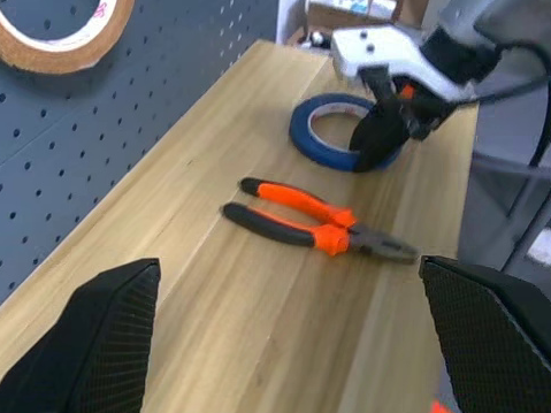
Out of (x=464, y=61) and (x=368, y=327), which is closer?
(x=368, y=327)

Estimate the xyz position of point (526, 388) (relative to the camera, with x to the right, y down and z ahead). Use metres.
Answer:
(0.037, 0.027, 0.067)

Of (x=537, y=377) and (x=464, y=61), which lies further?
(x=464, y=61)

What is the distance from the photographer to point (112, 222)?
13.89 inches

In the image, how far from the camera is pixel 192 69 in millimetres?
456

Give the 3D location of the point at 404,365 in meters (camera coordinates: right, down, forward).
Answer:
(0.080, 0.100, 0.282)

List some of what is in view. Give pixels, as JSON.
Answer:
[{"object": "flat blue tape ring", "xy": [330, 131]}]

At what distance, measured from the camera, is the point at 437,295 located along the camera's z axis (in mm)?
101

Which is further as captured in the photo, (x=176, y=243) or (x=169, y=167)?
(x=169, y=167)

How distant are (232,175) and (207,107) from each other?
111 mm

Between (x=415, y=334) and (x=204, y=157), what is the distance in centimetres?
23.7

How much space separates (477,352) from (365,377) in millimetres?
209

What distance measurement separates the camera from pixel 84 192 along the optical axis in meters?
0.35

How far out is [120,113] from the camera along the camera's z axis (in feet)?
1.19

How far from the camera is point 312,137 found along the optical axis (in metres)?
0.44

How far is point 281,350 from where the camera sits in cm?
28.3

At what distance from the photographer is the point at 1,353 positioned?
0.27m

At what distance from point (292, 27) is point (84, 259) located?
0.80 metres
